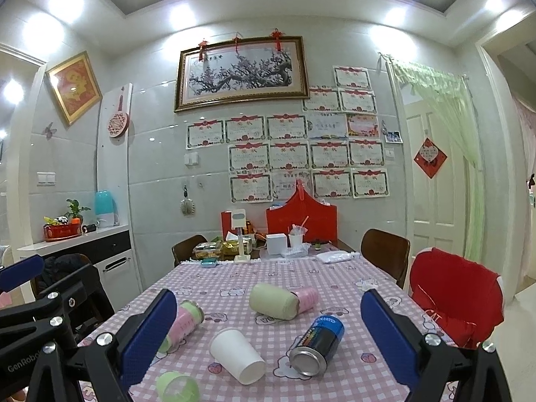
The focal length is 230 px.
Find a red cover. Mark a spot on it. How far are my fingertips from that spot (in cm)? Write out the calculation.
Where the fingertips would meet: pixel (269, 289), depth: about 12.9 cm
Red cover: pixel (321, 223), depth: about 130.2 cm
Ahead = object depth - fingertip depth = 130.2 - 12.9 = 117.3 cm
Right of the fingertips: about 31.0 cm
Down from the fingertips: about -5.1 cm
Distance = sqrt(ahead^2 + right^2 + down^2) = sqrt(117.3^2 + 31.0^2 + (-5.1)^2) = 121.4 cm
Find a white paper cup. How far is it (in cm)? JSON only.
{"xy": [230, 348], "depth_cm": 33.0}
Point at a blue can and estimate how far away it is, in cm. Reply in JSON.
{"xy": [311, 355], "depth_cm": 30.3}
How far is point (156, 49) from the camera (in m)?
1.395
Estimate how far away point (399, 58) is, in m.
1.300
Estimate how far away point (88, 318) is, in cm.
90.3
